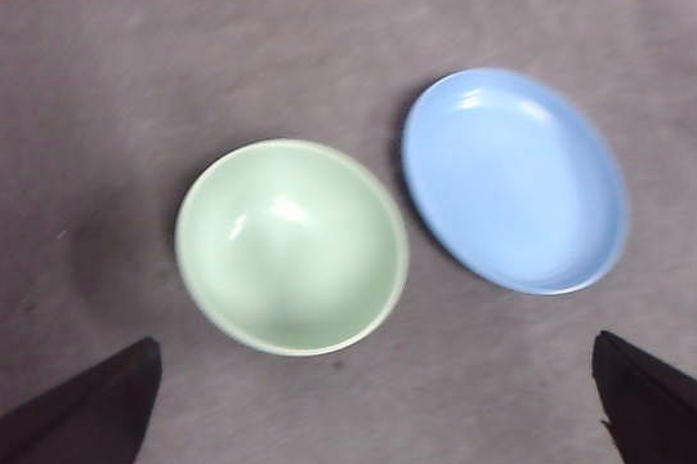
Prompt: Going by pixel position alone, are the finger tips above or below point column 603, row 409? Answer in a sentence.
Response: The finger tips appear above point column 603, row 409 in the shot.

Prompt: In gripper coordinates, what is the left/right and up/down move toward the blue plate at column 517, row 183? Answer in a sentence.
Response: The alignment correction needed for the blue plate at column 517, row 183 in the gripper frame is 11.4 centimetres right and 7.9 centimetres down.

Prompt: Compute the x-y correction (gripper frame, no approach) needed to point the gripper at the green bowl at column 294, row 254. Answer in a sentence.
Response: In the gripper's own frame, pointing the fingers straight at the green bowl at column 294, row 254 calls for a shift of 5.8 centimetres left and 9.4 centimetres down.

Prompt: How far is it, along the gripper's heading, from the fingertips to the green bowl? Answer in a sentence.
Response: Measured along the approach axis, the fingertips are short of the green bowl by 25.3 centimetres.

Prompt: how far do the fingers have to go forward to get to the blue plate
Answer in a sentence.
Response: In the gripper's forward direction, the gap from the tips to the blue plate measures 36.2 centimetres.

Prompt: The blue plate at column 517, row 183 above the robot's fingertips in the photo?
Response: Yes.

